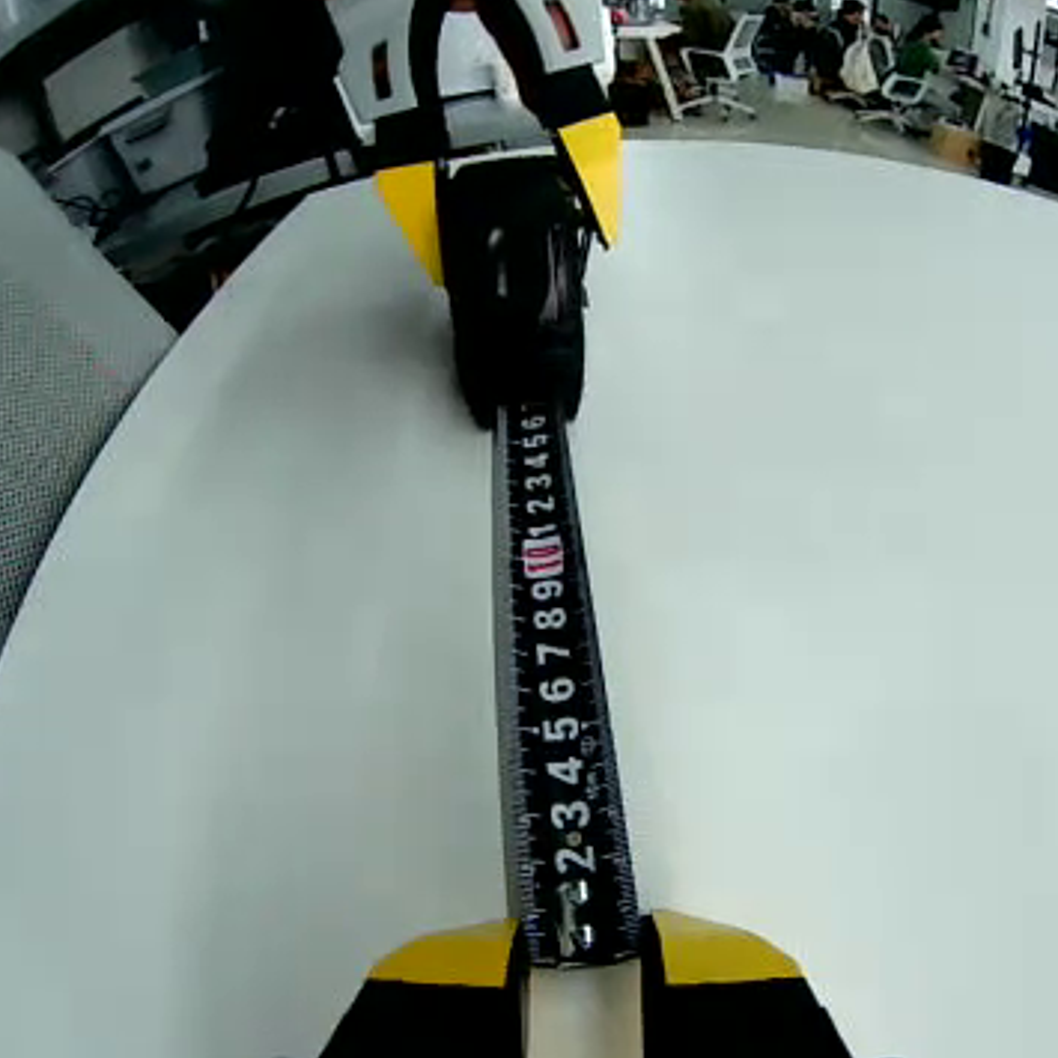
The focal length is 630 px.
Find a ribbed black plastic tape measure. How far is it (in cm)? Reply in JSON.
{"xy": [567, 847], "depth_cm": 12.2}
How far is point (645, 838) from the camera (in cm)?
13.7
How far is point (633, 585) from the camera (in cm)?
17.5
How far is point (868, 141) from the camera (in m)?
2.862
